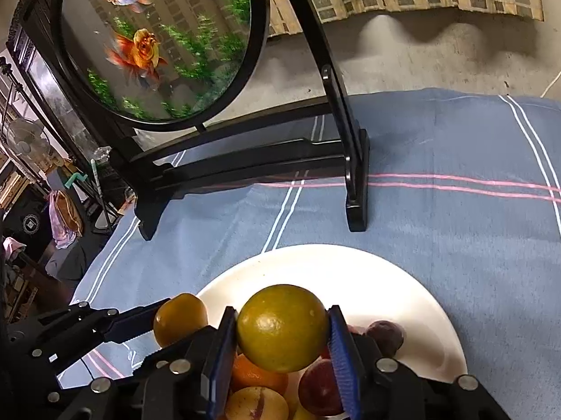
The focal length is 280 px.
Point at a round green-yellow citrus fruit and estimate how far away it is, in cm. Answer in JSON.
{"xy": [282, 327], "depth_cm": 9.9}
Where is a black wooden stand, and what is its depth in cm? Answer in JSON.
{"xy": [162, 35], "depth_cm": 20.4}
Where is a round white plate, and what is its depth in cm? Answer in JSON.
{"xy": [401, 282], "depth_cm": 18.7}
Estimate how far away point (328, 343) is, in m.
0.110
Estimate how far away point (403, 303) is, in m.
0.183
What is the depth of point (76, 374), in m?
0.295
